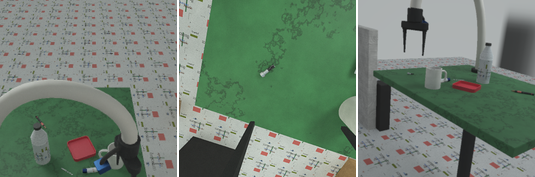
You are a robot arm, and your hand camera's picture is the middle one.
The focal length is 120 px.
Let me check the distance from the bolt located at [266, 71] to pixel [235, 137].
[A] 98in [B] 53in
[B]
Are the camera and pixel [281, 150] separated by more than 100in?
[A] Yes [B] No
[B]
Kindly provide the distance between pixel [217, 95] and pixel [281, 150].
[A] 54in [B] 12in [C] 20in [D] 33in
[A]
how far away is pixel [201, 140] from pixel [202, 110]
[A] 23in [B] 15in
[B]
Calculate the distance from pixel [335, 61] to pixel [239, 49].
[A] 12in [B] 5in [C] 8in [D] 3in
[C]
